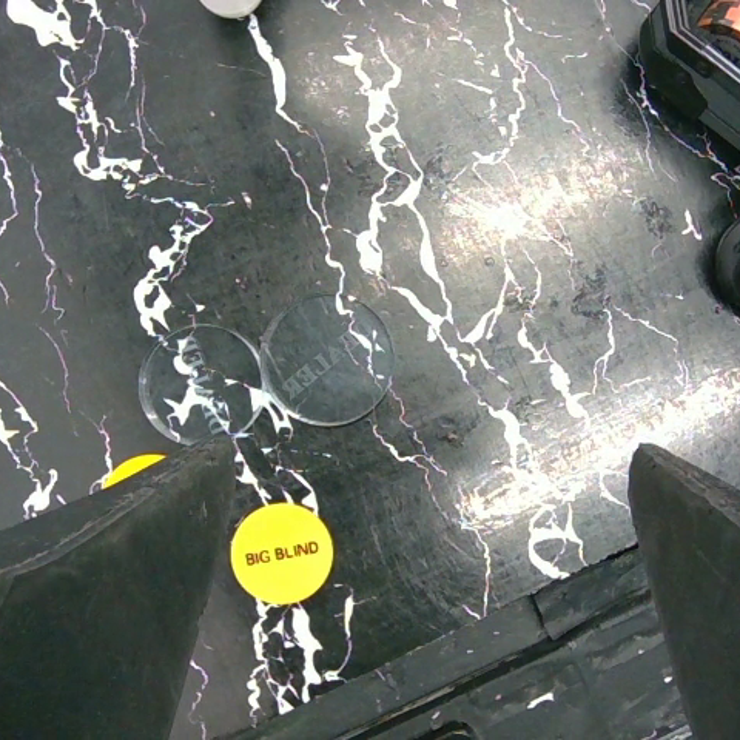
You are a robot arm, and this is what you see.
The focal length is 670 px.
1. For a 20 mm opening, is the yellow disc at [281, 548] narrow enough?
No
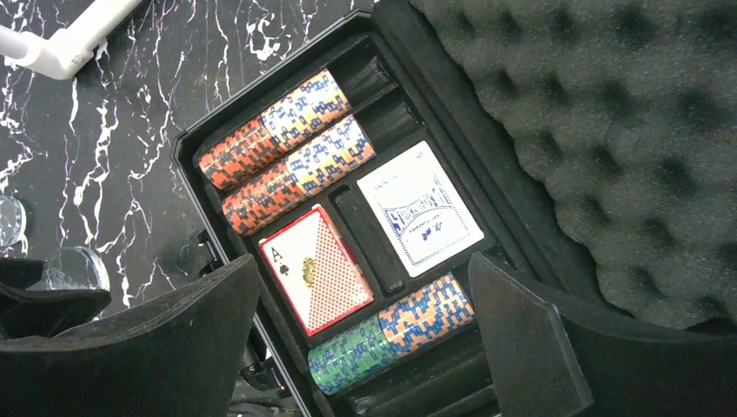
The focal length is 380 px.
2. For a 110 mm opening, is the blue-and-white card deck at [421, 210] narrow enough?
Yes
